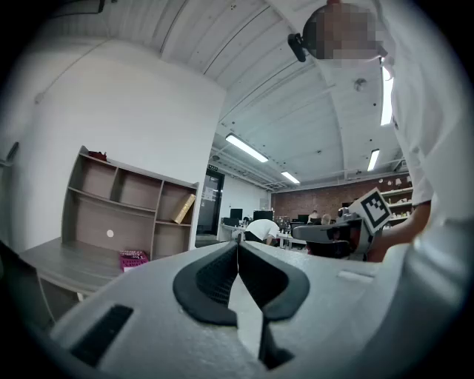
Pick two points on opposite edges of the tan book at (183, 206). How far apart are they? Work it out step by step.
Physical span: about 21.3 cm
Opposite edges: (175, 221), (191, 194)
Apparent span = sqrt((191 - 175)^2 + (221 - 194)^2) = 31 px
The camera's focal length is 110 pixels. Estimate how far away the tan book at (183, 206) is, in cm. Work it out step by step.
Depth = focal length * physical span / apparent span = 110 * 21.3 / 31 = 75.6 cm
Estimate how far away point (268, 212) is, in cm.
275.2
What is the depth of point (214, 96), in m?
1.229
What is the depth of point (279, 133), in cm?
233.8
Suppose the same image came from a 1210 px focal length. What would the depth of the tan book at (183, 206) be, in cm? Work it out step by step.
Depth = focal length * physical span / apparent span = 1210 * 21.3 / 31 = 831.4 cm
